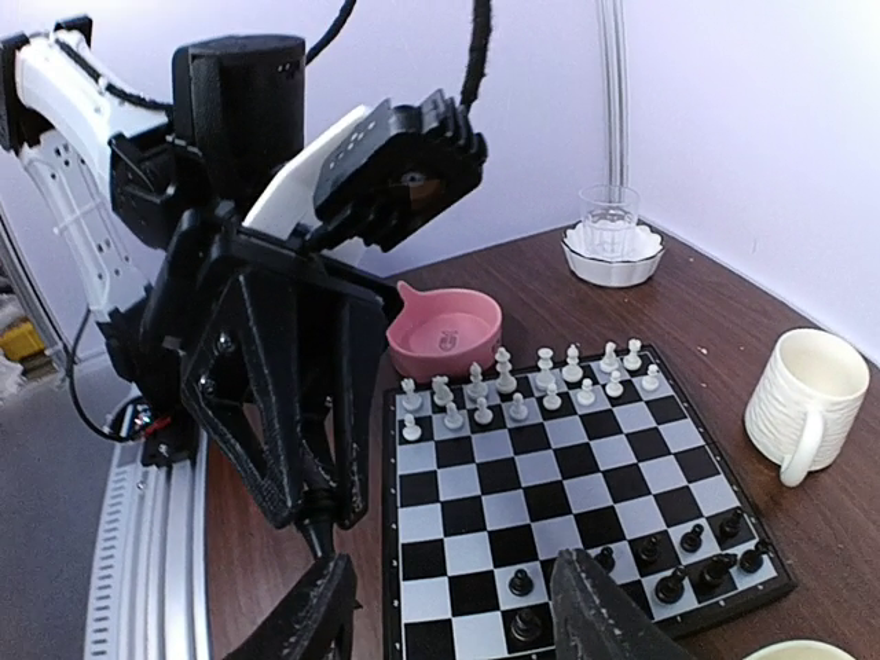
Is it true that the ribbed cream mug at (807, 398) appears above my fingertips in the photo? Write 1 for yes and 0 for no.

1.

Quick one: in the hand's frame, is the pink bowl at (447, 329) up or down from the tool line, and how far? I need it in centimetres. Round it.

The gripper's vertical error to the pink bowl at (447, 329), expressed in its own frame, is 13 centimetres down.

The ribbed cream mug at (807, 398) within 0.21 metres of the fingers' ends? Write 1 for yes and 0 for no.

0

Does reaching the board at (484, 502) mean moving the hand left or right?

My answer: right.

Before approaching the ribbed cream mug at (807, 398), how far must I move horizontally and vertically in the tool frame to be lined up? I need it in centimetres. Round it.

It's 27 centimetres to the right and 7 centimetres down in the gripper's frame.

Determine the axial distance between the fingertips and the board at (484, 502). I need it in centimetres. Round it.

19 centimetres or so.

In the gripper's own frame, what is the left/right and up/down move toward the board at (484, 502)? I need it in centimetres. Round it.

The alignment correction needed for the board at (484, 502) in the tool frame is 3 centimetres to the right and 17 centimetres down.

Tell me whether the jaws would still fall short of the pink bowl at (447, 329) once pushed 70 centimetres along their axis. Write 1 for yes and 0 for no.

0

